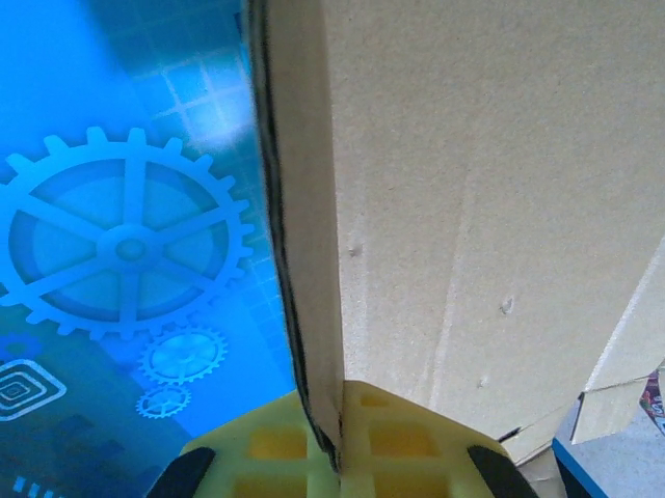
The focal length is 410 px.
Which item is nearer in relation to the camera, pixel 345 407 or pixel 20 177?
pixel 345 407

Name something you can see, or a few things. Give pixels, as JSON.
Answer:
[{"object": "paper box", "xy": [467, 209]}]

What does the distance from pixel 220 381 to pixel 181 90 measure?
1.506ft

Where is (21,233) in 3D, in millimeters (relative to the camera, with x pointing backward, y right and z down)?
(-409, -318, -20)

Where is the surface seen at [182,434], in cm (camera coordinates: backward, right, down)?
(-70.5, -26.5, 31.6)

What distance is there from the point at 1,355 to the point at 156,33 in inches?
16.27

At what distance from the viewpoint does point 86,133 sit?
1.249 ft

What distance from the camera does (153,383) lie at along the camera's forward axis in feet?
1.984

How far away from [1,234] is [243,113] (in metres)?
0.271

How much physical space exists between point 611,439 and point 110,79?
782 mm

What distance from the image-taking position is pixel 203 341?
0.598 metres

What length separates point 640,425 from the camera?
523 millimetres

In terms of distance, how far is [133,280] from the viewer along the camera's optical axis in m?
0.492

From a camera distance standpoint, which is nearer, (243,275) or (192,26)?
(192,26)

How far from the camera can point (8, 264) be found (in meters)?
0.422

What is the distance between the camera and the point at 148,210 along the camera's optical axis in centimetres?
44.9

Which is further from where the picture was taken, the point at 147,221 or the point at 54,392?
the point at 54,392

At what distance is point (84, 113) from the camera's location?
37.0 cm
